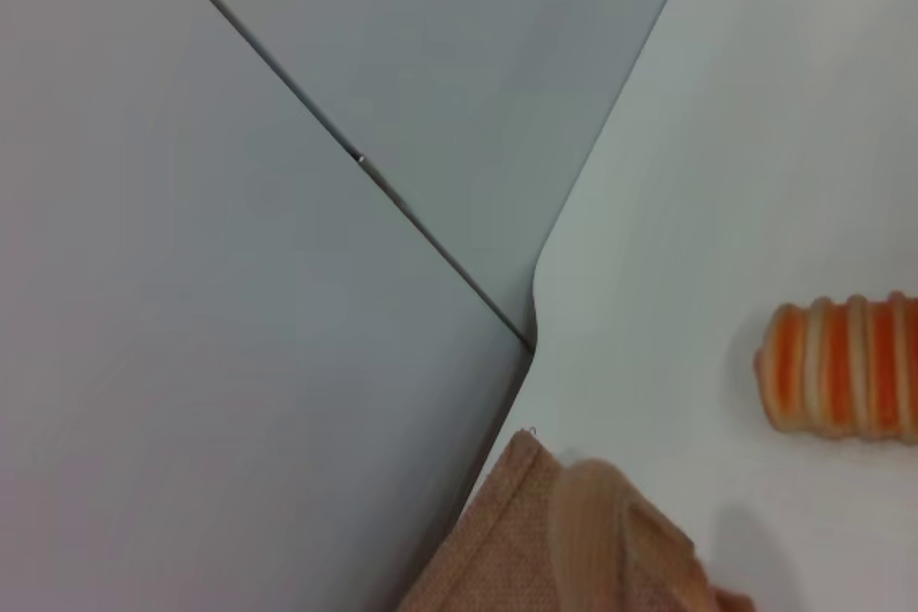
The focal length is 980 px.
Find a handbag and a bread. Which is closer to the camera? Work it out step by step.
Handbag: at (507, 539), depth ≈ 42.9 cm
Bread: at (839, 369), depth ≈ 36.6 cm
Compare the depths: 36.6 < 42.9
Answer: bread
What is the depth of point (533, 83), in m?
0.48
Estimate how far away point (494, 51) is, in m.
0.45
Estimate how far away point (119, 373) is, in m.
0.34
